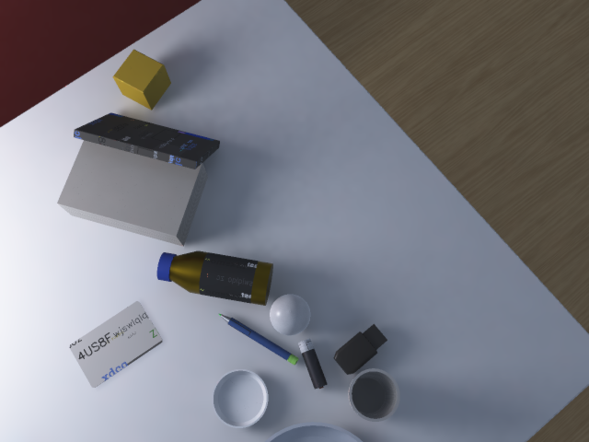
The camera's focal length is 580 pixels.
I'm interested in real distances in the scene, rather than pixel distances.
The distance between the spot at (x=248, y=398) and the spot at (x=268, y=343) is 0.060 meters.
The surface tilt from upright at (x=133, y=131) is 41°.
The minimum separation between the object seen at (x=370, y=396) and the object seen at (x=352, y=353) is 0.005 meters.
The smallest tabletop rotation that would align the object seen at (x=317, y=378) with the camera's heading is 19°.
